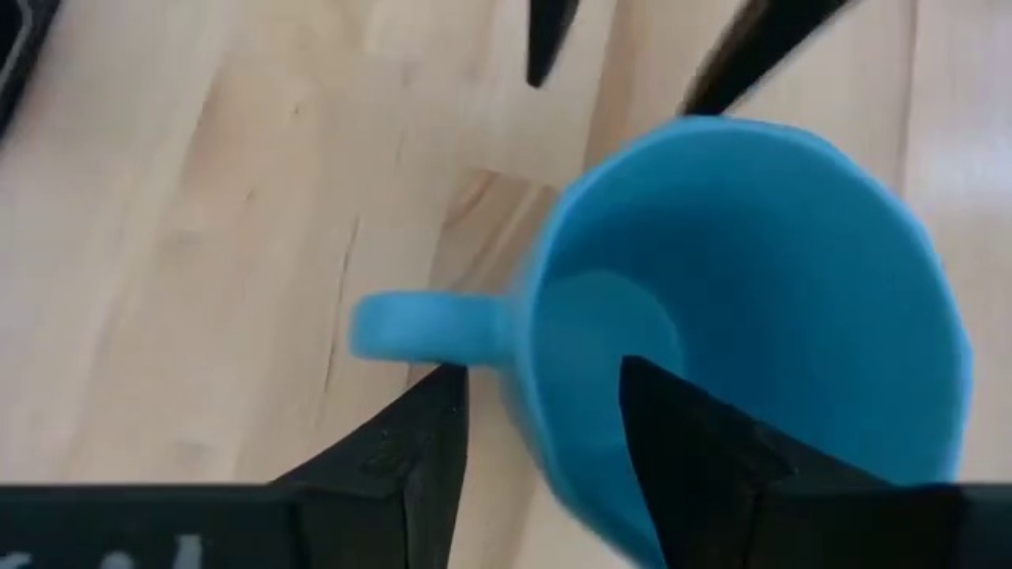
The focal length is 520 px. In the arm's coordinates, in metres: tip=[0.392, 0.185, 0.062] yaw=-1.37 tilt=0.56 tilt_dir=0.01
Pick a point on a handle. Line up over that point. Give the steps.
Handle: at (419, 329)
Spot straight below the gripper: (508, 380)
Offset right in the image ≈ -0.028 m
Offset up in the image ≈ 0.008 m
Image right, in the arm's axes = (cos(yaw), sin(yaw)) = (cos(-1.37), sin(-1.37)) = (0.199, -0.980)
Image up, in the arm's axes = (-sin(yaw), cos(yaw)) = (0.980, 0.199)
Move = offset right · image right + offset up · image up = -0.028 · (0.199, -0.980) + 0.008 · (0.980, 0.199) = (0.002, 0.029) m
Goal = tip + move = (0.392, 0.185) + (0.002, 0.029) = (0.394, 0.214) m
Distance to move = √(0.002² + 0.029²) = 0.029 m
Lined up before moving (within 0.02 m)? 0.029 ≥ 0.02, so no
